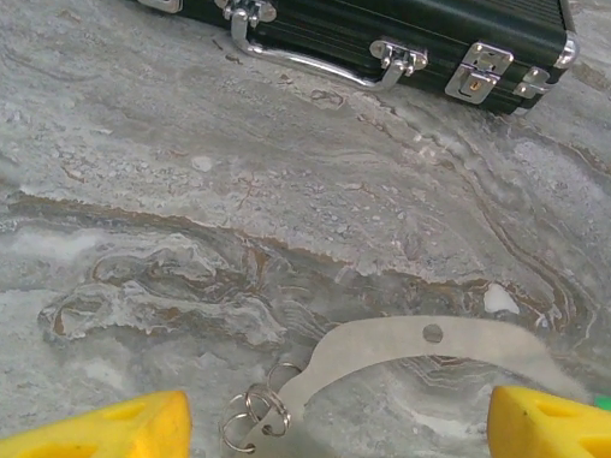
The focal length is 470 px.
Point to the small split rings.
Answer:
(255, 411)

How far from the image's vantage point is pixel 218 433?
19.7 centimetres

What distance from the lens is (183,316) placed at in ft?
0.712

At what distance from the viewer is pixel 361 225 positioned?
0.856ft

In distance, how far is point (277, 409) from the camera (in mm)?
206

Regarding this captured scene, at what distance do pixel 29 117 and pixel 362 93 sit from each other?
0.630ft

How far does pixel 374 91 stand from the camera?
0.313 meters

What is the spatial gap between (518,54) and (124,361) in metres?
0.268

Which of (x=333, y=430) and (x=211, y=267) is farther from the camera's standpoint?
(x=211, y=267)

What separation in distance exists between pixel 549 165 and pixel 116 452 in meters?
0.325

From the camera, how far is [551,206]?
0.983 feet

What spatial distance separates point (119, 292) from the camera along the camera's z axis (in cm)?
21.6

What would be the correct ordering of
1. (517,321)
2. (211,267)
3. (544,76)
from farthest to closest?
(544,76) → (517,321) → (211,267)

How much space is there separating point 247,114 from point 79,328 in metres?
0.147

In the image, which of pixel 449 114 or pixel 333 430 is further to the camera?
pixel 449 114

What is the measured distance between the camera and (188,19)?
307 millimetres

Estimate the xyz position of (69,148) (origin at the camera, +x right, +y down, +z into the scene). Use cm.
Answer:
(-12.0, -4.1, 24.5)

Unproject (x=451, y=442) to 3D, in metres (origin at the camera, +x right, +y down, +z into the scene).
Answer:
(0.068, 0.100, 0.214)
